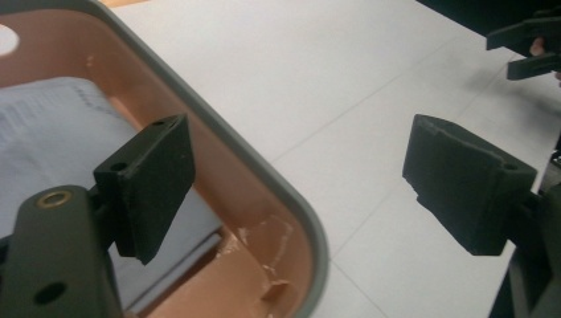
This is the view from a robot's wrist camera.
distance from camera to the basket at (265, 192) = 15.5 cm
point (387, 261) behind the cloth at (46, 133) (depth) = 4.9 cm
deeper of the table at (318, 80) and point (483, 231) = The table at (318, 80)
camera depth of point (322, 77) = 35.4 cm
point (457, 90) depth value = 39.6 cm
point-to-point distance the table at (318, 80)–the basket at (265, 192) = 23.1 cm
farther of point (453, 13) and point (417, 164) = Point (453, 13)
